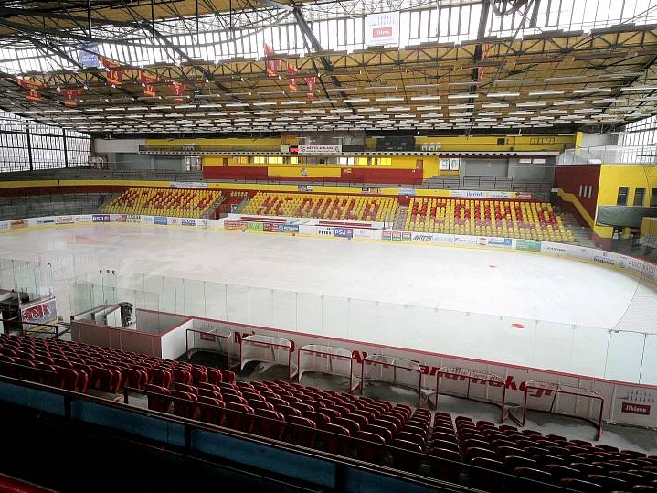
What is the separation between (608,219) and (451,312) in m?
20.5

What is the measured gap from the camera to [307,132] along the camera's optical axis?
40.8 m

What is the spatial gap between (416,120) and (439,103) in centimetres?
523

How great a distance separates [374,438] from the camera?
16.2ft

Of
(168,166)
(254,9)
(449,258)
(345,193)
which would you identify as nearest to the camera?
(254,9)

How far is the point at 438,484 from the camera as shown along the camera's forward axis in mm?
2722

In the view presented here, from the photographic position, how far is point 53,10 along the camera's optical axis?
1493 cm

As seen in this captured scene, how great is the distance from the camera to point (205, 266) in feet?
68.0

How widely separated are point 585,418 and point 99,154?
55.1 meters

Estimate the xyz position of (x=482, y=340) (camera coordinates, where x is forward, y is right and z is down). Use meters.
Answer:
(10.14, 3.85, 2.36)

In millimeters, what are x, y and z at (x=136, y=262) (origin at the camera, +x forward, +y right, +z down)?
(21551, -10325, 838)

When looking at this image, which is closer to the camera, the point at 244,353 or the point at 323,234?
the point at 244,353

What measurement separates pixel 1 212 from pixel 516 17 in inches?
1463

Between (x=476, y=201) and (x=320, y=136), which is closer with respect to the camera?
(x=476, y=201)

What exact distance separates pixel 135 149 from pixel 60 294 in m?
37.4

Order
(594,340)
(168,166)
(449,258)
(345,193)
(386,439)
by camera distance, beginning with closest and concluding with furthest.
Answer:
(386,439), (594,340), (449,258), (345,193), (168,166)

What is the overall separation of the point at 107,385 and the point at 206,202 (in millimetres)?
34653

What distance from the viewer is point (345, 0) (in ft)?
59.9

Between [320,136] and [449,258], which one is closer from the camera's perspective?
[449,258]

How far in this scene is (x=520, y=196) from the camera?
33.0m

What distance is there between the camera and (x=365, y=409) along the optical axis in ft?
22.2

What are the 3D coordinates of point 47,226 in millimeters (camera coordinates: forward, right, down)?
(34037, -23892, -1709)

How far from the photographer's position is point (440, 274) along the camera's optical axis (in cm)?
2058
